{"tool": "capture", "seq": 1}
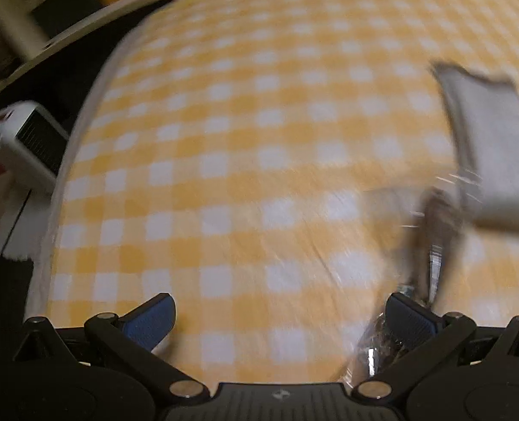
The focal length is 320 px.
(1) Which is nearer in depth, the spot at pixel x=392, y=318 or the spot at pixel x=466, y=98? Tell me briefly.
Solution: The spot at pixel x=392, y=318, I think.
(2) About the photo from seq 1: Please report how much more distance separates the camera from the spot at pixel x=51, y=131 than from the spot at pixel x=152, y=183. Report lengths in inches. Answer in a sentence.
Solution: The spot at pixel x=51, y=131 is farther by 9.3 in.
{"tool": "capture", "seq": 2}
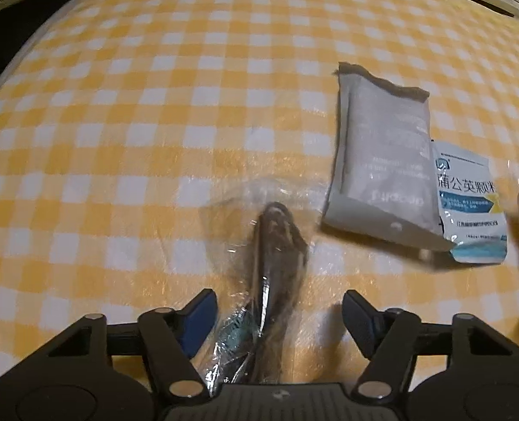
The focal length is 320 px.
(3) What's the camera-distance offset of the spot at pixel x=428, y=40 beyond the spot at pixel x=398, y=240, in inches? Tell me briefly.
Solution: 4.4 in, approximately.
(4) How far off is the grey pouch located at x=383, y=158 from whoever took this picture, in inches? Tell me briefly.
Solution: 7.9 in from the camera.
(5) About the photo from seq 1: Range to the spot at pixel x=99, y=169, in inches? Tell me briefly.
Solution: Approximately 10.6 in.
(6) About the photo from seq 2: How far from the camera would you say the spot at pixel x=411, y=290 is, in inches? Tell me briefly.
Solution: Depth: 7.2 in.
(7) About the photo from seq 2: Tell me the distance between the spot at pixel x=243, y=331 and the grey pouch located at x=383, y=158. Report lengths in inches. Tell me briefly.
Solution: Best guess: 5.5 in.
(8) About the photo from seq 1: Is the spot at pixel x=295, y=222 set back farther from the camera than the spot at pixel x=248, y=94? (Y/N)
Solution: N
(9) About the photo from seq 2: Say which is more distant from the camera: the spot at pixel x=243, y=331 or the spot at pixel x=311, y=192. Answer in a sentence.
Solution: I think the spot at pixel x=311, y=192.
